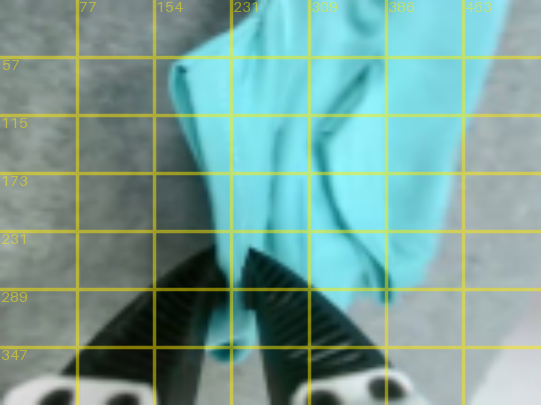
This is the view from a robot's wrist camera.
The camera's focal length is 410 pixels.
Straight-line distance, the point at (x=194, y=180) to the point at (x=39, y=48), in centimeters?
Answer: approx. 7.4 centimetres
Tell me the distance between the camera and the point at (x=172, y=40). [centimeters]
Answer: approx. 15.0 centimetres
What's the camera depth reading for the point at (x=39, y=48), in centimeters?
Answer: approx. 13.2 centimetres
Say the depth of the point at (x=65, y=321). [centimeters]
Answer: approx. 17.5 centimetres
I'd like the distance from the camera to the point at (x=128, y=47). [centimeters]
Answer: approx. 14.4 centimetres
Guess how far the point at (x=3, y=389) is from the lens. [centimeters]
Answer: approx. 17.4 centimetres
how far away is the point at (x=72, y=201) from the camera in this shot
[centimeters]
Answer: approx. 15.6 centimetres
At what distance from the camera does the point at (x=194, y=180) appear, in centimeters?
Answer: approx. 17.7 centimetres
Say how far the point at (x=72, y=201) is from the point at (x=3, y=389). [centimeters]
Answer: approx. 9.2 centimetres
